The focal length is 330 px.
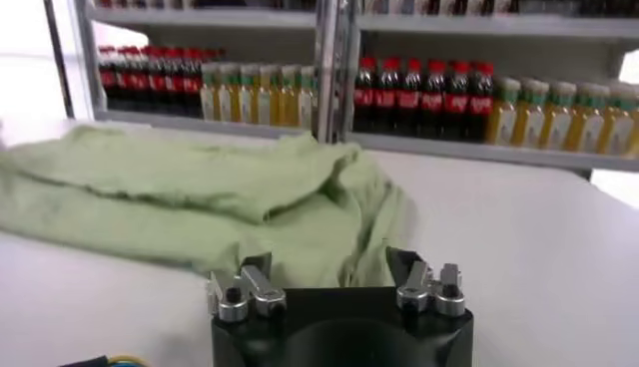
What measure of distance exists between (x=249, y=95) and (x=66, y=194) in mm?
841

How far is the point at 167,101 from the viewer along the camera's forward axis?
1.225m

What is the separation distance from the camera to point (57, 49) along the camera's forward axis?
1.141 metres

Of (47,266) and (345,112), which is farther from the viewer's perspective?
(345,112)

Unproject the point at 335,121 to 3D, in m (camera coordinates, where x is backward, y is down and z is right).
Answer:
(-1.046, -0.209, 0.040)

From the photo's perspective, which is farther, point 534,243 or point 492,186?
point 492,186

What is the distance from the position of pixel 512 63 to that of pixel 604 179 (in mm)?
651

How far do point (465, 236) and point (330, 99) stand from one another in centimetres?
76.7

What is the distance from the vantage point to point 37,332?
19.1 cm

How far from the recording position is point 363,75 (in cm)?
103.5

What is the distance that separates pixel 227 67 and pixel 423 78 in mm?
660

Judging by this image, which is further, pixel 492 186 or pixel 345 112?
pixel 345 112

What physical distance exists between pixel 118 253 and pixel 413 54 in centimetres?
125.4

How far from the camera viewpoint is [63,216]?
31.8 cm

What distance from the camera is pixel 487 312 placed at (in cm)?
22.1

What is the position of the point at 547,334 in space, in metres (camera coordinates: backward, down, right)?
(-0.201, 0.090, 0.138)

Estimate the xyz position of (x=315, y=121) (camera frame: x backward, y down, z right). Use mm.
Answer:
(-1064, -213, -26)

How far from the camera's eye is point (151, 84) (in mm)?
1206

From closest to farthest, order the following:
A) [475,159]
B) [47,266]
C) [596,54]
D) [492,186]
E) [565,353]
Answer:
[565,353]
[47,266]
[492,186]
[475,159]
[596,54]

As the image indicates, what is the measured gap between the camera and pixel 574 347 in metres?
0.192

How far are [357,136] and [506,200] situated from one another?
698 millimetres

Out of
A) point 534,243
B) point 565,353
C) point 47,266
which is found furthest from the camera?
point 534,243

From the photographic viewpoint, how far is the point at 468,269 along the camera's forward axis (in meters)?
0.267
